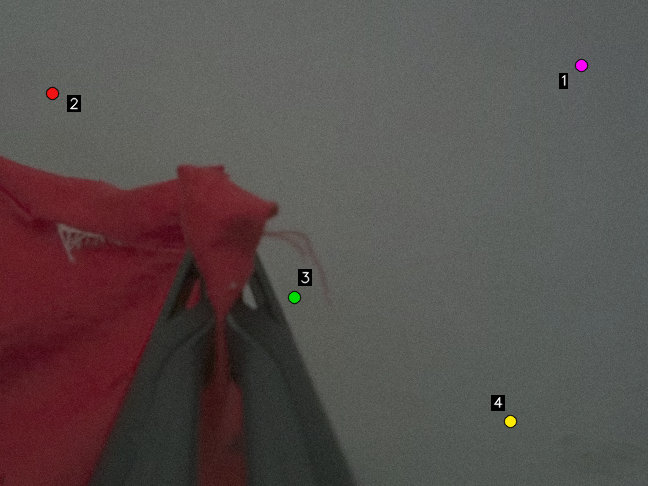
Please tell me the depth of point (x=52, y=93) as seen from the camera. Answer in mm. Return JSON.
{"result_mm": 483}

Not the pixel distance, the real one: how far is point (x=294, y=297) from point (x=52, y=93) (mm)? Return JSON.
{"result_mm": 374}

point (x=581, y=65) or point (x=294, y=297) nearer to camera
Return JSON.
{"result": "point (x=581, y=65)"}

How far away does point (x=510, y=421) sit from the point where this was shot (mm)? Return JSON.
{"result_mm": 535}

